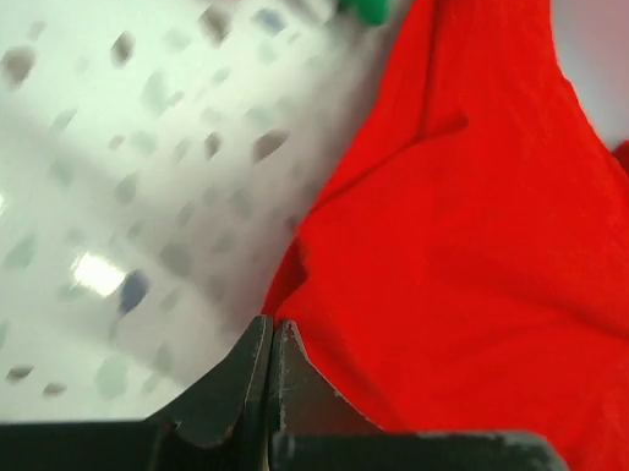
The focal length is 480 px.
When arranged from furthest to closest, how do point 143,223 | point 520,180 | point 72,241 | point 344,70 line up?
point 520,180
point 344,70
point 143,223
point 72,241

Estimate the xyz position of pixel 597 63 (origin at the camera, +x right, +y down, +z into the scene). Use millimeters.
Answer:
(288, -176, 495)

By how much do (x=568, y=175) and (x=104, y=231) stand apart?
355 millimetres

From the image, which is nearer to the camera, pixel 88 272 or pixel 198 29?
pixel 88 272

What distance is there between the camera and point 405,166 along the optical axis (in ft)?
1.05

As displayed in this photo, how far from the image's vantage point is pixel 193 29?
0.871ft

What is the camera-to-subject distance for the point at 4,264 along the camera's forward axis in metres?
0.20

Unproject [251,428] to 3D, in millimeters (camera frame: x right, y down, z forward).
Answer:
(-10, 30, 73)

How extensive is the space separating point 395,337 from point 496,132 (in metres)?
0.17

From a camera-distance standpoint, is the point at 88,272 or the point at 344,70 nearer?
the point at 88,272

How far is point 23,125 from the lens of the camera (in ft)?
0.70

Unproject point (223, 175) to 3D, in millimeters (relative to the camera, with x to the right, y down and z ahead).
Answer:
(-51, -34, 268)

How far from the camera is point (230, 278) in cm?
26.4

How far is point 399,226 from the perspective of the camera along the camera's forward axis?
318mm

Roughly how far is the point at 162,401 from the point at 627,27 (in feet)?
1.68

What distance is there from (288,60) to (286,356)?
0.24 metres

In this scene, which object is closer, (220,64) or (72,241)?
(72,241)

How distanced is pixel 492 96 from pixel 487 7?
0.06 metres

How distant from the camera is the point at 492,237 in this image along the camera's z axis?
0.36 meters

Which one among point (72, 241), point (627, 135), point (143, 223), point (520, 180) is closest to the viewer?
point (72, 241)

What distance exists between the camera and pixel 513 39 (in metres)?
0.36

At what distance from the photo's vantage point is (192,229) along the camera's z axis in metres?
0.25

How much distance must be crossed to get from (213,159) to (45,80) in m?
0.09
